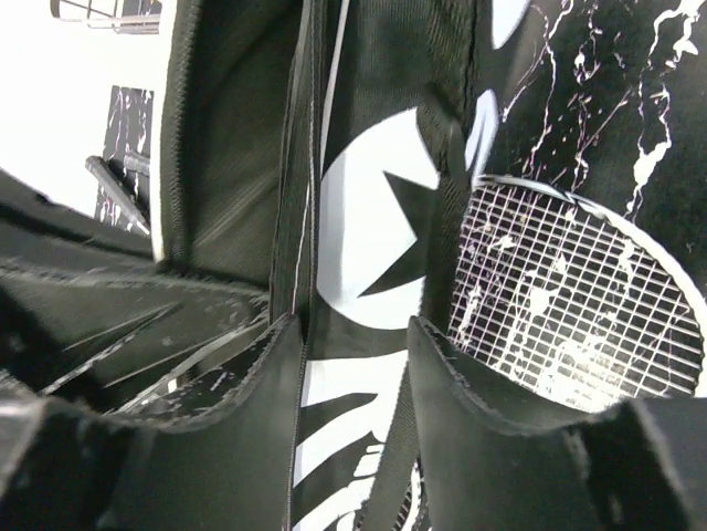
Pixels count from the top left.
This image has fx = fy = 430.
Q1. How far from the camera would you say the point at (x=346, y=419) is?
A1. Maybe 0.16 m.

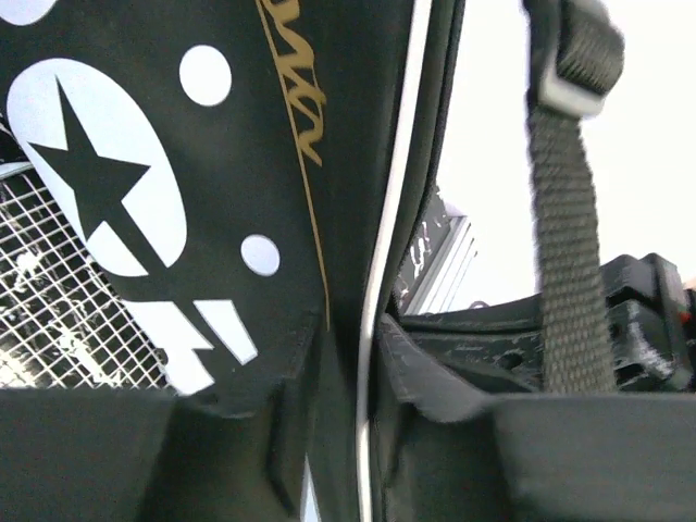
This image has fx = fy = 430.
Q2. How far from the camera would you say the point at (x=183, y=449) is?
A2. Maybe 0.03 m.

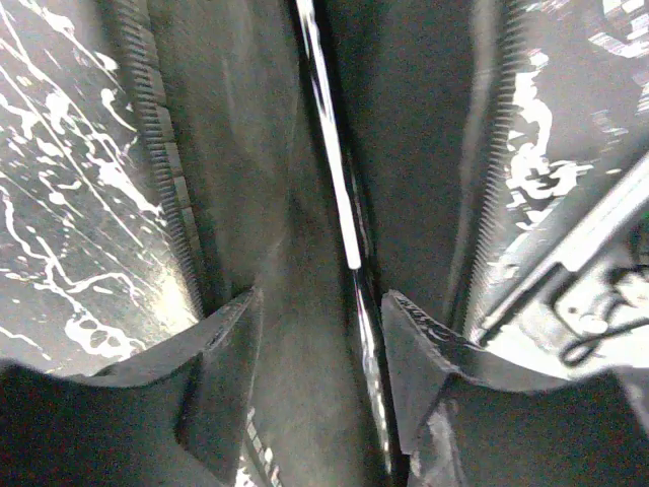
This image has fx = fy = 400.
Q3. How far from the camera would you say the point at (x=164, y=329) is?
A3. Maybe 0.27 m.

